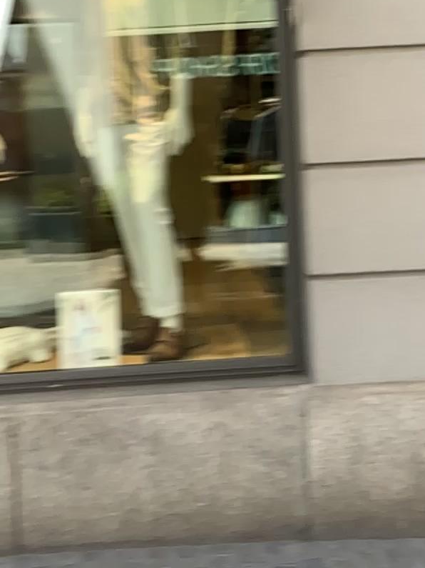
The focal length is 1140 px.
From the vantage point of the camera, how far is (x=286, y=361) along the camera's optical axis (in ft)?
13.9

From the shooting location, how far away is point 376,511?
4.21m

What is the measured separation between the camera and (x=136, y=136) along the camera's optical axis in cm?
450

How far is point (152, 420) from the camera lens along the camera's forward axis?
418cm

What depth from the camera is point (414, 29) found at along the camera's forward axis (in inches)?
156

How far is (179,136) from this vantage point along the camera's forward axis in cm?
442

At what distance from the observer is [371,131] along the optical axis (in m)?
4.02

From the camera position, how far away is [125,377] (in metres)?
4.20

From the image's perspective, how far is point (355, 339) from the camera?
4154 mm

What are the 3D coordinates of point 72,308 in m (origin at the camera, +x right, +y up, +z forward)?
(-0.54, -0.09, 4.55)

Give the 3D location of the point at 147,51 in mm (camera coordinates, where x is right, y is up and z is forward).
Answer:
(-260, 922, 4502)
